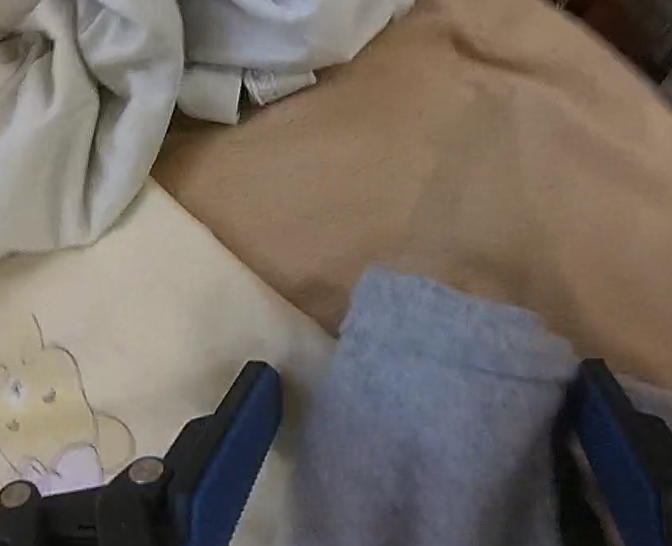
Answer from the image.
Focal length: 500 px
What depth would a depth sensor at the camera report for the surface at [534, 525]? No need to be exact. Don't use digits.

Ten centimetres

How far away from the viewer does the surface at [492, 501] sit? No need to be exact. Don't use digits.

Ten centimetres

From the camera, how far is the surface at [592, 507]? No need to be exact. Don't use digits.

Ten centimetres

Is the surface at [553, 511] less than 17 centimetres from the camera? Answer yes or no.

Yes

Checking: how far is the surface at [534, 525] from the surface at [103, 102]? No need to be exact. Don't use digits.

Seventeen centimetres

